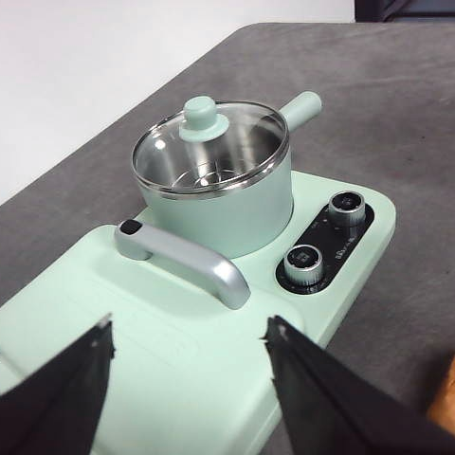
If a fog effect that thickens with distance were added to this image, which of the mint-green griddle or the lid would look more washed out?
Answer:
the lid
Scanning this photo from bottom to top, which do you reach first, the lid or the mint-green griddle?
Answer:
the mint-green griddle
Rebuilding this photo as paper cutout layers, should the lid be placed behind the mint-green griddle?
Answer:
yes
